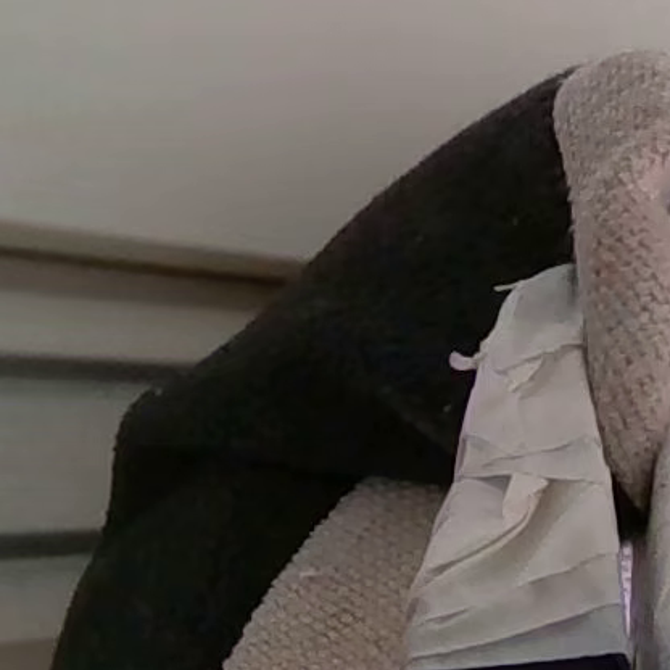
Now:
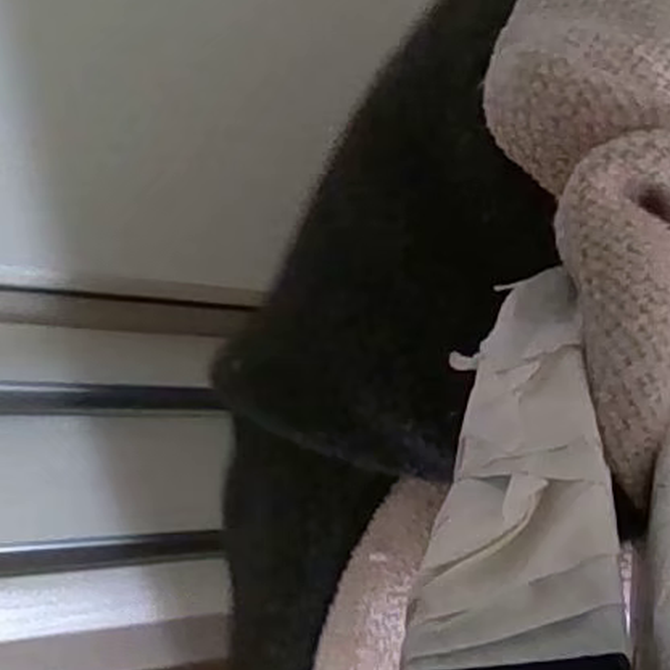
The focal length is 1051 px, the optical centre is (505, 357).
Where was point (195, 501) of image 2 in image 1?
hidden
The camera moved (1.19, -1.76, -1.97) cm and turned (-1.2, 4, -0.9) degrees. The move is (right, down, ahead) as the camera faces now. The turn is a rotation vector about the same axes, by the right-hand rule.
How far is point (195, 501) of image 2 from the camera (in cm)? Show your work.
Same point in image 1: hidden, so can't triangulate
Depth ≈ 37.2 cm
